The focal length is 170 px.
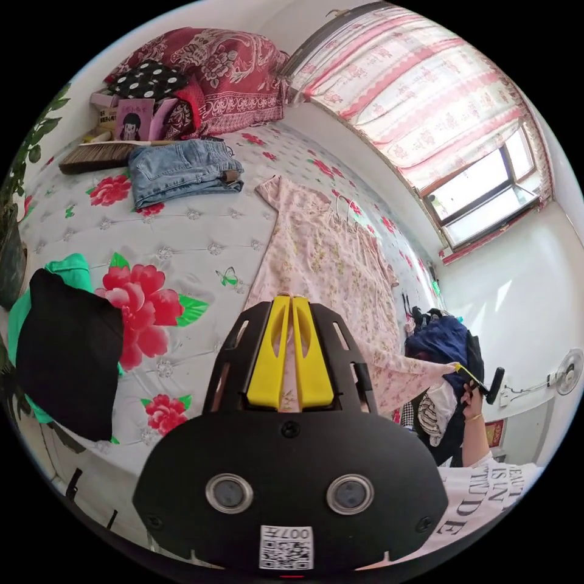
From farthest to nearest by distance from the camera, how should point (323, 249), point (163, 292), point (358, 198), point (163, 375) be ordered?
point (358, 198) > point (323, 249) > point (163, 292) > point (163, 375)

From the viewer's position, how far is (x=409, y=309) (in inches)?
36.07

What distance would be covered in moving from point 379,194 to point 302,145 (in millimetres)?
942

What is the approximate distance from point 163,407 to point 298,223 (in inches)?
25.92

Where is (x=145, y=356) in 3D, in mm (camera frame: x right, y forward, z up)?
(-266, 225, -107)

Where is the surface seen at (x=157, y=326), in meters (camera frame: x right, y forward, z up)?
(-0.255, 0.256, -0.055)

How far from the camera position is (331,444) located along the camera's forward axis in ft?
0.14

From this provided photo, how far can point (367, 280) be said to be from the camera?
702 mm

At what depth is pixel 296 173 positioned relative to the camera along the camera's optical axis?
30.39 inches

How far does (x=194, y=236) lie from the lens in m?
0.36

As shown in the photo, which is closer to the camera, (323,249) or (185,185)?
(185,185)

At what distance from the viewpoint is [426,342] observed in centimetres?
66.1

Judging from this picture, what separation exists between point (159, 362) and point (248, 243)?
1.168 feet

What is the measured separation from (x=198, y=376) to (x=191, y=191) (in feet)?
1.51

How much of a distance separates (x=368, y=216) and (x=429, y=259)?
5.591ft

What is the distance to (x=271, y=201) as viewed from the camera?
1.849 feet

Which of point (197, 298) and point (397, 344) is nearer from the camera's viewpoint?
point (197, 298)

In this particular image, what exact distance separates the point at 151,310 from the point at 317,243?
54.7cm

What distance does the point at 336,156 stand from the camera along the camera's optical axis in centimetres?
124.0

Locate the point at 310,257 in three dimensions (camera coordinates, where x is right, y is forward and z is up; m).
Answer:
(0.056, 0.558, 0.130)

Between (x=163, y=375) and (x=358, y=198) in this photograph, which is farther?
(x=358, y=198)

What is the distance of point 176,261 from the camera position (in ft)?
1.04

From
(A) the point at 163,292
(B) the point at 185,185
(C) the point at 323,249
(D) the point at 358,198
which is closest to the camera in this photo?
(A) the point at 163,292
